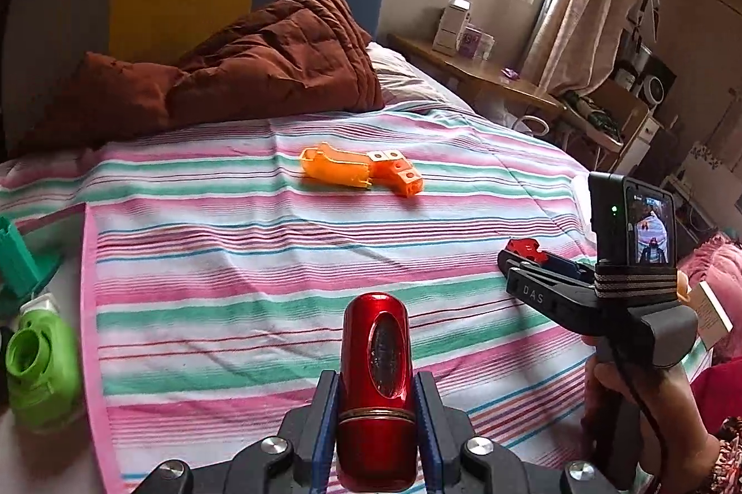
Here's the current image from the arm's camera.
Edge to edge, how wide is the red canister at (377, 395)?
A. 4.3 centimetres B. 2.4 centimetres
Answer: B. 2.4 centimetres
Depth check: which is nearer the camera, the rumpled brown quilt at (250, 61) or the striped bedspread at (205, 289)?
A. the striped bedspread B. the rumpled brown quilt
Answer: A. the striped bedspread
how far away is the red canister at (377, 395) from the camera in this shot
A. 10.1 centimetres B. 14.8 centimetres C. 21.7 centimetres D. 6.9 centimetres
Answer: A. 10.1 centimetres
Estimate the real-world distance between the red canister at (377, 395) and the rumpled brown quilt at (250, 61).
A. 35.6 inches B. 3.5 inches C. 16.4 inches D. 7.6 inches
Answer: C. 16.4 inches
